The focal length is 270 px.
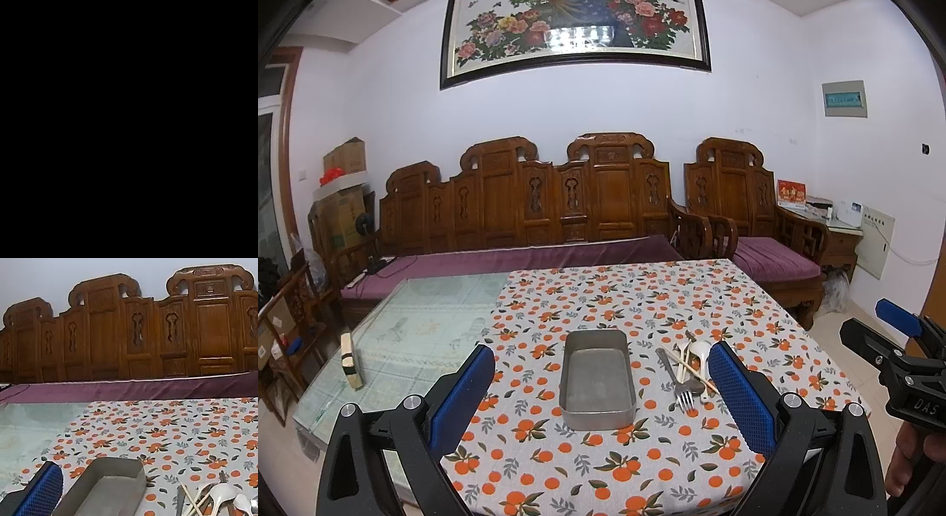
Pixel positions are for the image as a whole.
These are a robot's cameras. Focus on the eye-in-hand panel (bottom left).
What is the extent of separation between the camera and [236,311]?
4.630 ft

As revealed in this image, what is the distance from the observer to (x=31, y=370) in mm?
2006

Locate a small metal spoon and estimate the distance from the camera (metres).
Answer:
(256, 504), 0.404 metres

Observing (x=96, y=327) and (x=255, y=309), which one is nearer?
(x=255, y=309)

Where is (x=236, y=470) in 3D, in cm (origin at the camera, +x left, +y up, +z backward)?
(-23.0, -18.4, -53.0)

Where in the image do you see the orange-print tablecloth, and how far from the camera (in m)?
(217, 437), 0.674 m

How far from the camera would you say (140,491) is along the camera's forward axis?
50.3cm

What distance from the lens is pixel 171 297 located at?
5.096ft

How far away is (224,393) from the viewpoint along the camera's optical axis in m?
1.228

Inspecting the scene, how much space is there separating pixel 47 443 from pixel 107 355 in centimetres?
101.2

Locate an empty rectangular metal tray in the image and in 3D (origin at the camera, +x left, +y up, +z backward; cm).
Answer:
(102,501), at (6.1, -23.6, -51.7)

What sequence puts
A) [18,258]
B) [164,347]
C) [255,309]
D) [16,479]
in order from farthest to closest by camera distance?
[18,258] > [164,347] > [255,309] > [16,479]

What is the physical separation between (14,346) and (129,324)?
102.6cm

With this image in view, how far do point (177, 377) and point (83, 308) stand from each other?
79.6cm

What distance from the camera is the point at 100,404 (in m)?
1.036

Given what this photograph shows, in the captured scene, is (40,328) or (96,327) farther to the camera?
(40,328)

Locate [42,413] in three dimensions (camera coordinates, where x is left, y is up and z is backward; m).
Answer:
(0.360, -0.107, -1.065)

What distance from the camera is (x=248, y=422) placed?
712 mm

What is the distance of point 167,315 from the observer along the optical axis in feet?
5.159

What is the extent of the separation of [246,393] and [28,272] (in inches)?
71.53
